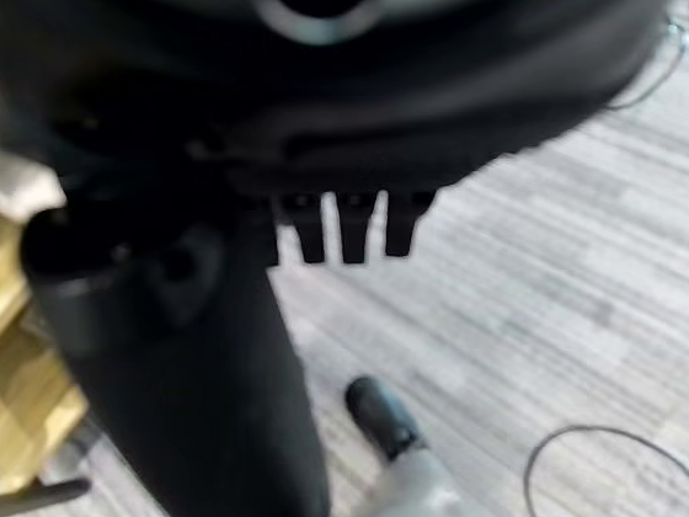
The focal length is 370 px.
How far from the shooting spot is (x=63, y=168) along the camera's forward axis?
68 millimetres

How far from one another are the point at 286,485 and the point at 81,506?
27.75 inches

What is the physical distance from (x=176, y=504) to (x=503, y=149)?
10.5 centimetres

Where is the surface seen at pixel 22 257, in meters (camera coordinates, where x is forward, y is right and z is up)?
(0.066, -0.056, 0.000)

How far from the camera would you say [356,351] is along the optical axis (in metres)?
0.559

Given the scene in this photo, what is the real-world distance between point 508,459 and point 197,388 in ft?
1.720

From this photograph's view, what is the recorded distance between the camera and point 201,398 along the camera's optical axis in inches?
3.00

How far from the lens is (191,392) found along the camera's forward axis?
0.244 ft

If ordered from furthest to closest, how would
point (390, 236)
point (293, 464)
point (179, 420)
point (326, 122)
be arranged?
point (390, 236) → point (293, 464) → point (179, 420) → point (326, 122)

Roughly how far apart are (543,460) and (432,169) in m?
0.542

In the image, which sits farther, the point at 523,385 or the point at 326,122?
the point at 523,385

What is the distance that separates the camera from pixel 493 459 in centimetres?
48.0

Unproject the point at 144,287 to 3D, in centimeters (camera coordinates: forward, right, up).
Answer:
(6.3, -3.4, -0.5)

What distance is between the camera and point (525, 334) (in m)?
0.522

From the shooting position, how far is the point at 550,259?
0.553m

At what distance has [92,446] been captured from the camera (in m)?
0.601

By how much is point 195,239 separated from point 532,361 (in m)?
0.546

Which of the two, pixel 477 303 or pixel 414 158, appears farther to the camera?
pixel 477 303

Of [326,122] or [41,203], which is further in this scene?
[41,203]

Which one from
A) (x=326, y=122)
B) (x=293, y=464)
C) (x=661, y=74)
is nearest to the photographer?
(x=326, y=122)

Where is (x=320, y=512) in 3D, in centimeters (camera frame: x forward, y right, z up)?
(12.1, -0.8, -8.3)

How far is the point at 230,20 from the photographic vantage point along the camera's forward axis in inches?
1.77

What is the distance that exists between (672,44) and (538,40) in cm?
85.5
